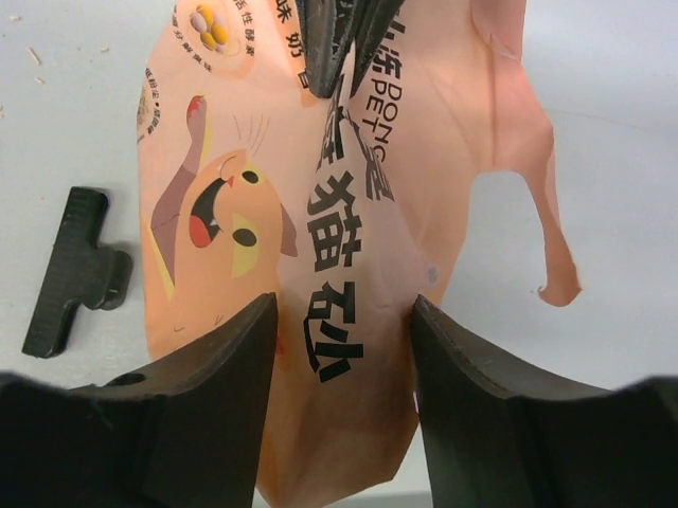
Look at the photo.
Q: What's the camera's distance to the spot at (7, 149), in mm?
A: ~244 mm
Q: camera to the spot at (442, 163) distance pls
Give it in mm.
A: ~178 mm
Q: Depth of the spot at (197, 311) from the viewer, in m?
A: ~0.186 m
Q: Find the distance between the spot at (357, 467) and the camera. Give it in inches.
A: ~5.1 in
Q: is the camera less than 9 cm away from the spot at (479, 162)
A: No
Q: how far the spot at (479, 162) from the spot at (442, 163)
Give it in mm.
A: ~21 mm
